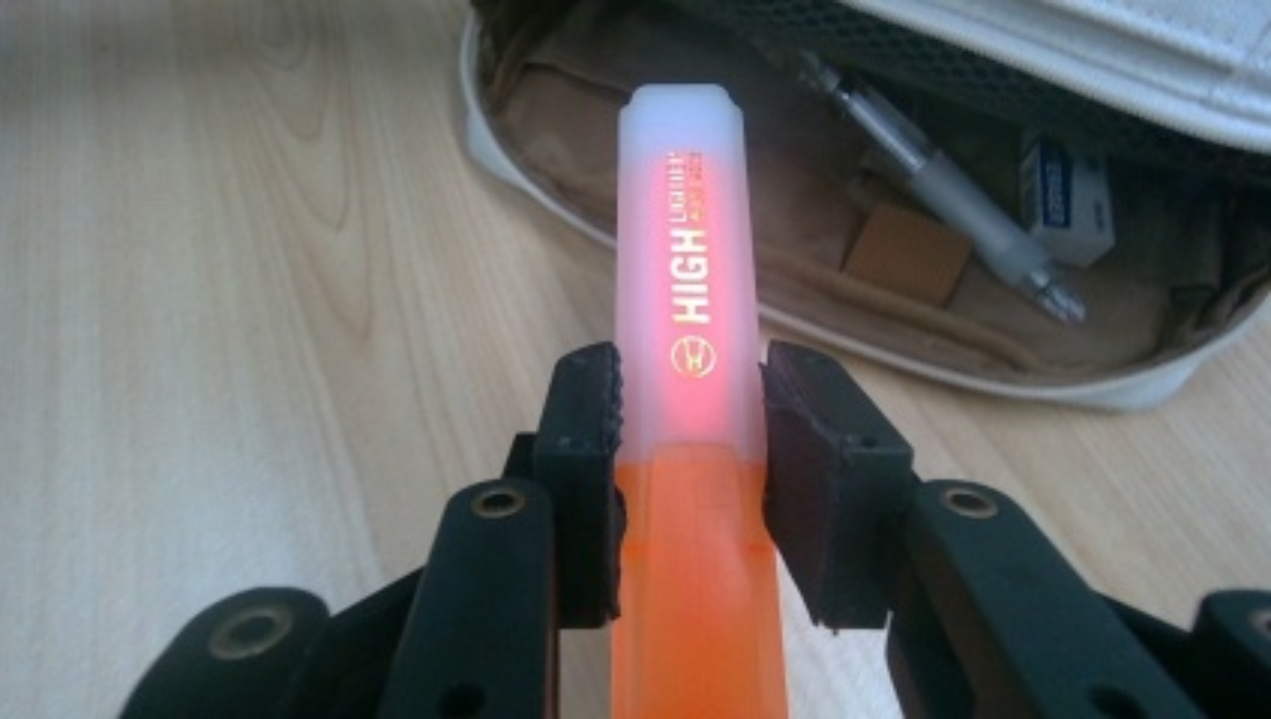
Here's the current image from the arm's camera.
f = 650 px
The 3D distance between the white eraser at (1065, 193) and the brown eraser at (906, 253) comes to 1.7 inches.
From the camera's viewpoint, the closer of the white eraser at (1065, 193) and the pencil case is the pencil case.
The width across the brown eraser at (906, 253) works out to 1.0 inches.
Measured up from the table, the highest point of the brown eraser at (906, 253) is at 0.7 inches.
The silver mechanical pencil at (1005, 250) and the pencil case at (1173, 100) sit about 1.9 inches from each other.
